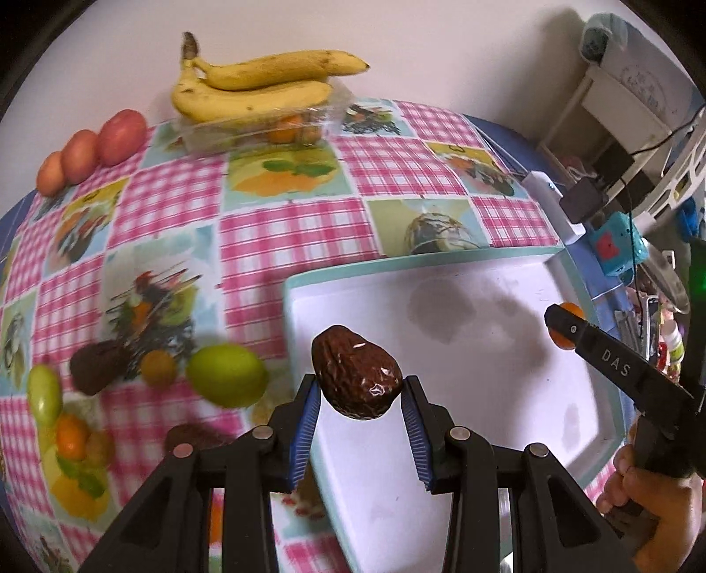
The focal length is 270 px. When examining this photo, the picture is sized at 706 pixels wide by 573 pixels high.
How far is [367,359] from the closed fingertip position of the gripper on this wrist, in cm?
2.4

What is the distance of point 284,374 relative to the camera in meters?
0.169

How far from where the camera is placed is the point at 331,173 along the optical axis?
0.779 feet

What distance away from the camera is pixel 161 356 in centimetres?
13.9

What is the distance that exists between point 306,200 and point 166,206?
137mm

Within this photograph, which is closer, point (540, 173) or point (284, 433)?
point (284, 433)

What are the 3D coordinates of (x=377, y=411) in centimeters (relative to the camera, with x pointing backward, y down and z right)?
(-10.6, 4.2, 0.8)

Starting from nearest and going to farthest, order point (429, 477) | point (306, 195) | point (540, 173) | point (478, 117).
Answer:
point (429, 477)
point (306, 195)
point (540, 173)
point (478, 117)

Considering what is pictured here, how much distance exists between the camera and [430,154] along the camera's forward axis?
292 mm

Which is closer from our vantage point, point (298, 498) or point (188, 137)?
point (298, 498)

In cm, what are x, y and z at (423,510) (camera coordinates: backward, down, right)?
(-14.4, 13.6, 4.5)

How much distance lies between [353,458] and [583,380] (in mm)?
248

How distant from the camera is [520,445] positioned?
0.562 ft

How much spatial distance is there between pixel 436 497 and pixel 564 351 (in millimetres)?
190

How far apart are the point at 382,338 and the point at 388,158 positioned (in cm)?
20.2

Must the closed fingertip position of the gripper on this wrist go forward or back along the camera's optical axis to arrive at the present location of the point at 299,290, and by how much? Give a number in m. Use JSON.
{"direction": "forward", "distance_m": 0.045}

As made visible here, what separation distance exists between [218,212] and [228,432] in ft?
0.573

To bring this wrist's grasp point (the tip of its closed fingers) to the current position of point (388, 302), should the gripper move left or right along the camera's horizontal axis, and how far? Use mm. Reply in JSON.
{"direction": "right", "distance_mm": 23}

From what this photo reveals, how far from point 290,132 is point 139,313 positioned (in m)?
0.225

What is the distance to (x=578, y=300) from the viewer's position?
0.742ft

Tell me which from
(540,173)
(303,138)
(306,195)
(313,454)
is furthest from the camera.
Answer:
(540,173)

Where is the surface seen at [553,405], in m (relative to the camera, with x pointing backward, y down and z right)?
(-0.190, 0.088, 0.181)

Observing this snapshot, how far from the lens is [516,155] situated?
0.362 m

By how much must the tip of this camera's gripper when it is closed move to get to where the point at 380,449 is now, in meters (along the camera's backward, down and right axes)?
(-0.027, 0.055, 0.015)

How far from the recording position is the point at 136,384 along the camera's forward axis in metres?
0.142

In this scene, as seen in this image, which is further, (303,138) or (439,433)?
(303,138)

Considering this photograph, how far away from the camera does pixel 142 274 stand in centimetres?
17.0
